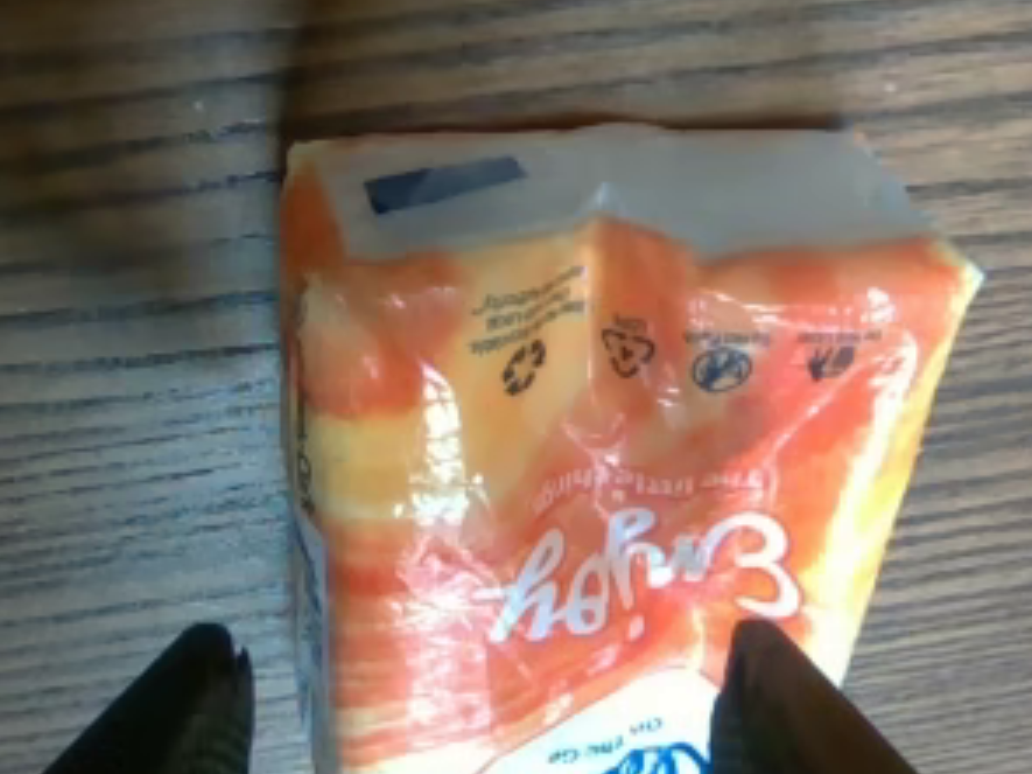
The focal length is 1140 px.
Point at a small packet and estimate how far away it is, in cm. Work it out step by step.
Position in the image: (589, 492)
Edge pixels: (298, 513), (906, 476)
Apparent span = √((906 − 298)² + (513 − 476)²) = 609 px
Real span ≈ 5.2 cm
Distance from the camera = focal length × real span ÷ apparent span = 1140 × 5.2 ÷ 609 = 9.7 cm
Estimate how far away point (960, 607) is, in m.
0.147
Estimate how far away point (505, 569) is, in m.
0.093
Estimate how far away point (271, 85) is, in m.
0.096
